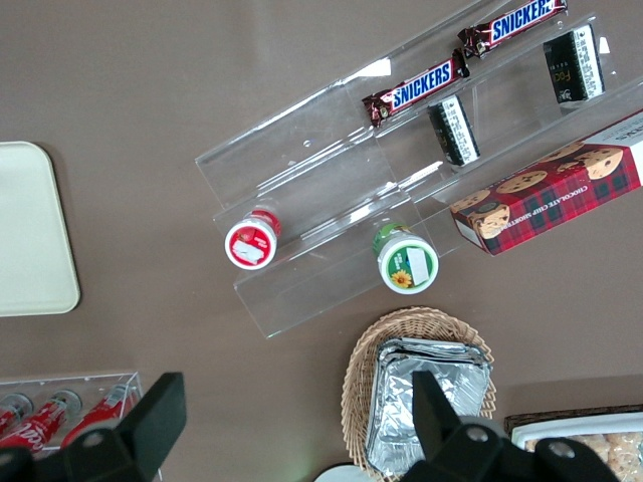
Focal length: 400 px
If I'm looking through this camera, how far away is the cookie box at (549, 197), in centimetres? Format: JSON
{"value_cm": 36.7}
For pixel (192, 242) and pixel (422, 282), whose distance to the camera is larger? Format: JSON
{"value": "pixel (192, 242)"}
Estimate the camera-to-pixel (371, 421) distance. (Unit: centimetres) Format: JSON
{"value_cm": 57.0}
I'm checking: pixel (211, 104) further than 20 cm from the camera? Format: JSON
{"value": true}
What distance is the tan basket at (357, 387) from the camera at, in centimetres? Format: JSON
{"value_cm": 60.6}
